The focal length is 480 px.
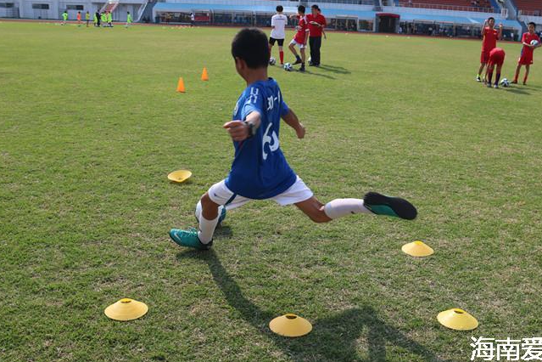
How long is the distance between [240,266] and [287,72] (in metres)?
13.0

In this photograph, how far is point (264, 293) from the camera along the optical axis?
3.73 meters

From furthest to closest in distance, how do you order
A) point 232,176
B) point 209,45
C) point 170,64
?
point 209,45, point 170,64, point 232,176

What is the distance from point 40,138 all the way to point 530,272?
271 inches

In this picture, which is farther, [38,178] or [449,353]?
[38,178]

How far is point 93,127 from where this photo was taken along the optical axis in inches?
326

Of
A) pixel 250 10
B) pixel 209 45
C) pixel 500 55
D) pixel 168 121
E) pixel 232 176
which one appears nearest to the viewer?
pixel 232 176

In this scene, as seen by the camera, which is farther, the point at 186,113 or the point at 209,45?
the point at 209,45

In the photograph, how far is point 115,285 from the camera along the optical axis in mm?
3774

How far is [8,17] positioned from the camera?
64.6 m

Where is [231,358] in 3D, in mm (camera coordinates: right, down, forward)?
(-245, 1093, 3005)

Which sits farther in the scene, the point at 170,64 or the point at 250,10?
the point at 250,10

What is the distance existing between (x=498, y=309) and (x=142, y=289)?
2.69 metres

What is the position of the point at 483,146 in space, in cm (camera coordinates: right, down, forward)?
(362, -58, 807)

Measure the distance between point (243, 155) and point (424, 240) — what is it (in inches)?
85.1

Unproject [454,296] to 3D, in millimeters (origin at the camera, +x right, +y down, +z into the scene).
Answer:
(1421, 898, 3700)

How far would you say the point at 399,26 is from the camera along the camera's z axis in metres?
58.0

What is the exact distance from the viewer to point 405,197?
224 inches

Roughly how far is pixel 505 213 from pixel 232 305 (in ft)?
11.3

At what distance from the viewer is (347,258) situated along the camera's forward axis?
14.0 ft

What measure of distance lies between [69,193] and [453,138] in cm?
634

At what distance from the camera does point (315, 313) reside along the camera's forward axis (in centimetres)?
348

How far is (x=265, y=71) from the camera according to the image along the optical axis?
360 cm
